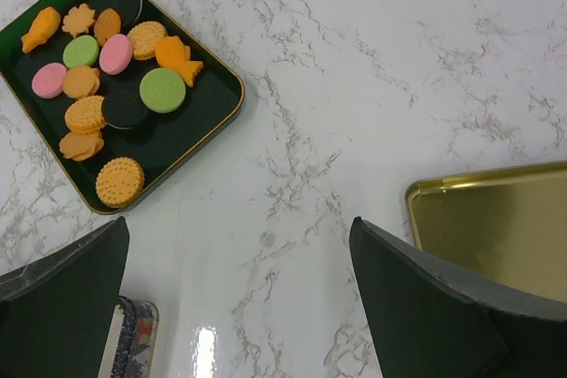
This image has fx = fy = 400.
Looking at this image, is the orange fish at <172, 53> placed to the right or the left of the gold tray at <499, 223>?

left

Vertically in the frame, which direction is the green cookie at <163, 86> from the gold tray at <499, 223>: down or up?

up

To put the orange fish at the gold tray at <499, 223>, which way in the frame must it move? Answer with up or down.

down

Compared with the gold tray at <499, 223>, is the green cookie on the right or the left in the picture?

left

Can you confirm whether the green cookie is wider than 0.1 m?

no

